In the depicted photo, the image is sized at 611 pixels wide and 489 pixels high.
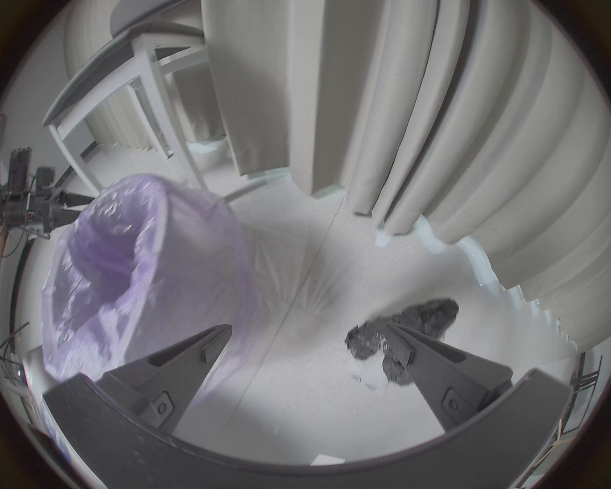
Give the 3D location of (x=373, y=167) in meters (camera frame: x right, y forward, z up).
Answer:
(0.128, 0.277, 0.144)

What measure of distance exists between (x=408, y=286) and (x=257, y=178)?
1.659 ft

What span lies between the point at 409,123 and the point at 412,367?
28.4 cm

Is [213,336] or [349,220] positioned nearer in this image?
[213,336]

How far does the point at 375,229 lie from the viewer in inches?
15.71

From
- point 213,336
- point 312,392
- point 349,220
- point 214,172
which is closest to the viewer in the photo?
point 213,336

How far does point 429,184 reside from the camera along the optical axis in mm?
228

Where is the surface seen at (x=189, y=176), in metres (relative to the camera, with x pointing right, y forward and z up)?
(-0.260, 0.308, 0.155)

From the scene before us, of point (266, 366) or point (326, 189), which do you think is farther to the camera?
point (326, 189)

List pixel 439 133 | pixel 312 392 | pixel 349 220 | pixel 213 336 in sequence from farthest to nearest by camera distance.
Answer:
pixel 349 220
pixel 312 392
pixel 439 133
pixel 213 336

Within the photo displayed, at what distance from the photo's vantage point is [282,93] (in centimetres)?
28.6

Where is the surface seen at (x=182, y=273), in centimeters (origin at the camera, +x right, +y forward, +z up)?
(-8.8, 10.1, -2.0)

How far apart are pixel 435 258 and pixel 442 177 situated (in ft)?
0.802

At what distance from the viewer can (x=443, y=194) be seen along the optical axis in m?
0.315

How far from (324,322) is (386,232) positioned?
0.269 metres

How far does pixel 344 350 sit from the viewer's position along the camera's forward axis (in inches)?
10.51

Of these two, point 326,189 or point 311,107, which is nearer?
point 311,107

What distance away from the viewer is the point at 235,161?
1.333ft

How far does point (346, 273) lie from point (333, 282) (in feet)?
0.120

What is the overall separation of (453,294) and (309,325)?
1.212ft

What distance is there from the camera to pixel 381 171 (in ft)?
0.898

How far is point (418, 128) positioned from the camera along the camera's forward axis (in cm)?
17.2

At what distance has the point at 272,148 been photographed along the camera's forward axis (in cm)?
40.6
